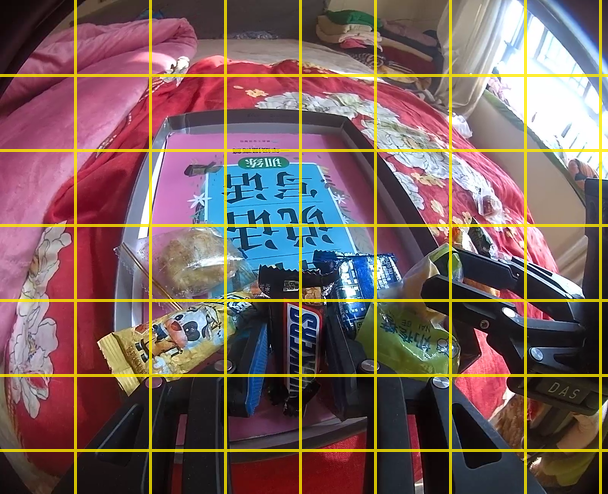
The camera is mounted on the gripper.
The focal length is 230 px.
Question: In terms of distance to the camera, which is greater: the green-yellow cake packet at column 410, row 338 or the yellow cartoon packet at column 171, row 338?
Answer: green-yellow cake packet

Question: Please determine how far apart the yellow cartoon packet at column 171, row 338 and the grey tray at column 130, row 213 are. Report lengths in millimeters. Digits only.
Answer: 99

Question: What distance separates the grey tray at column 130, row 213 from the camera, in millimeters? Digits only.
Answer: 129

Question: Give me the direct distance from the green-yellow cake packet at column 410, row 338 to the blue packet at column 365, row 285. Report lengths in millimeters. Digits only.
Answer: 45

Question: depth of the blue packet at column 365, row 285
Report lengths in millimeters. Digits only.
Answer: 141

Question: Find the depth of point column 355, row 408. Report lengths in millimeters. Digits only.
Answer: 63

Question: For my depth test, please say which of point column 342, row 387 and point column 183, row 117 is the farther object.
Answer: point column 183, row 117

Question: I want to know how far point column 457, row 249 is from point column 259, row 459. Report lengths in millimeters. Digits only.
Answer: 172

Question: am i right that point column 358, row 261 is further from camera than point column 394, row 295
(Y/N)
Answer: Y

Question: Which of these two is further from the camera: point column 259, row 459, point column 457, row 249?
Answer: point column 457, row 249

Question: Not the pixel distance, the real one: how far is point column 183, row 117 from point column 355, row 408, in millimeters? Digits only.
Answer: 292

